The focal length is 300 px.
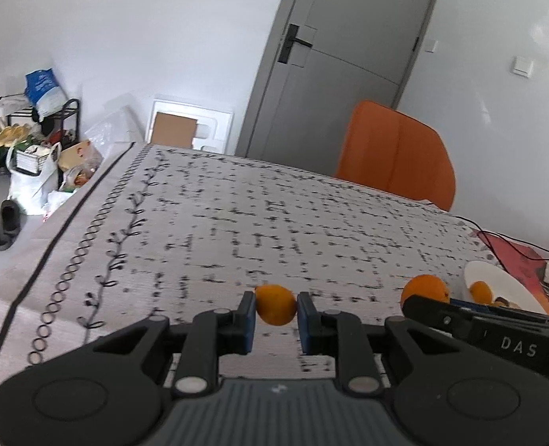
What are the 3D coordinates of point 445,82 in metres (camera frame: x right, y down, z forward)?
(0.894, -0.744, 1.228)

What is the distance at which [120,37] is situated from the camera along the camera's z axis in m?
1.214

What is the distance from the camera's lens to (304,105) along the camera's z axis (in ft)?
5.241

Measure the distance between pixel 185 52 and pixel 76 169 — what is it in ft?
2.795

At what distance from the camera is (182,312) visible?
201mm

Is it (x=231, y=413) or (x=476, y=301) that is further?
(x=476, y=301)

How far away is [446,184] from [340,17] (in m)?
1.146

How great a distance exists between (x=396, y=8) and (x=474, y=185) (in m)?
1.152

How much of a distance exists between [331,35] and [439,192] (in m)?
1.114

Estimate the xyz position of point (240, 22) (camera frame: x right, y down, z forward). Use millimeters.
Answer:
(-185, -1059, 1290)

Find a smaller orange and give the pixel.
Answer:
(276, 305)

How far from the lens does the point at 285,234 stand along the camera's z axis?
1.071 ft

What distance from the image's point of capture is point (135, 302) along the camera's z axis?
0.194 m

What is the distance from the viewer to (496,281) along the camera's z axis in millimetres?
341

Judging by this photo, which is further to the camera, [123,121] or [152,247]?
[123,121]

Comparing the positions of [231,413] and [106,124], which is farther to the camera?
[106,124]

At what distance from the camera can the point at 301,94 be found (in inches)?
61.36

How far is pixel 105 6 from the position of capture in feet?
3.553
